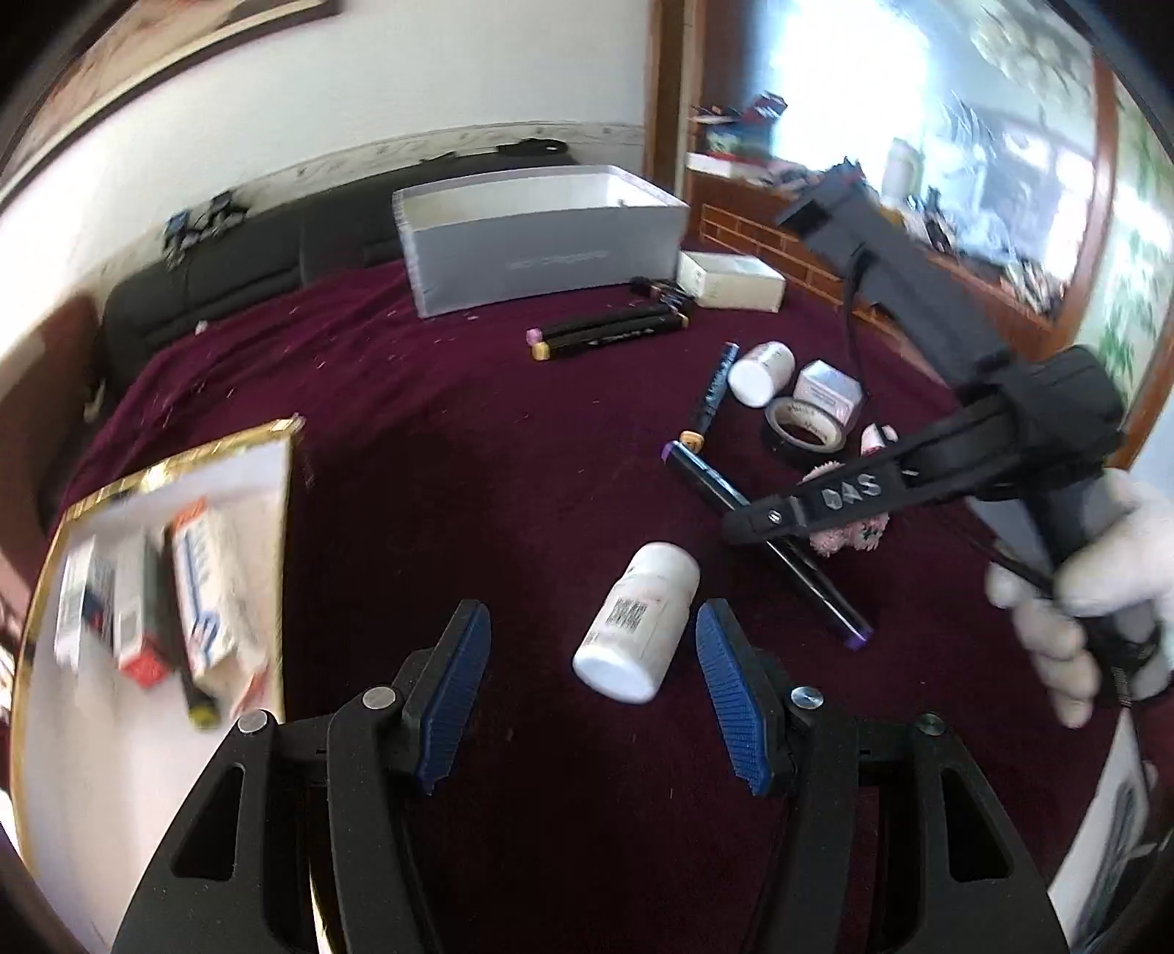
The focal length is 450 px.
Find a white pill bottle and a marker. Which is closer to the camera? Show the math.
White pill bottle: at (637, 621), depth ≈ 15.1 cm
Marker: at (822, 588), depth ≈ 18.4 cm
Compare the depths: 15.1 < 18.4
Answer: white pill bottle
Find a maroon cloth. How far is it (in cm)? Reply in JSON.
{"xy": [441, 456], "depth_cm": 25.3}
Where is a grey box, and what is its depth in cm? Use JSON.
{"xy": [544, 243], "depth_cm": 37.3}
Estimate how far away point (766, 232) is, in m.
0.96
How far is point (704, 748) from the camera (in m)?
0.14
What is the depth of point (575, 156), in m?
1.36
